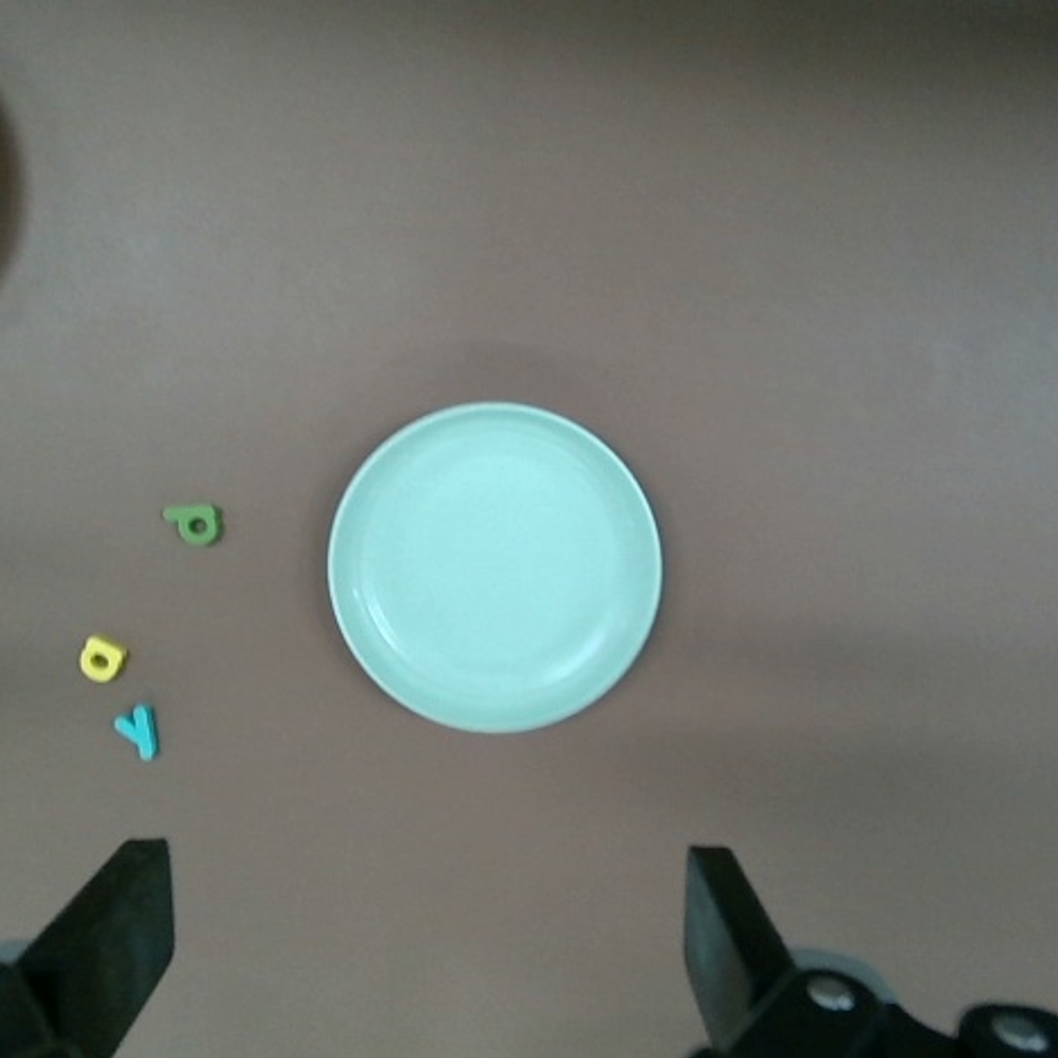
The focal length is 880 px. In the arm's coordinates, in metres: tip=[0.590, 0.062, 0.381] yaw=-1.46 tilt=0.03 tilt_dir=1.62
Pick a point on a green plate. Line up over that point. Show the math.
Green plate: at (493, 568)
Where the gripper would land: (486, 571)
Error right in the picture ≈ 0.004 m
Error up in the picture ≈ 0.002 m
Picture right, in the arm's axes = (cos(yaw), sin(yaw)) = (cos(-1.46), sin(-1.46)) = (0.111, -0.994)
Picture up, in the arm's axes = (-sin(yaw), cos(yaw)) = (0.994, 0.111)
Move = error right × picture right + error up × picture up = 0.004 × (0.111, -0.994) + 0.002 × (0.994, 0.111) = (0.002, -0.004) m
New position = tip + move = (0.590, 0.062) + (0.002, -0.004) = (0.592, 0.058) m
Length of the move = √(0.002² + (-0.004)²) = 0.004 m
Lined up before moving (within 0.02 m)? 0.004 < 0.02, so yes
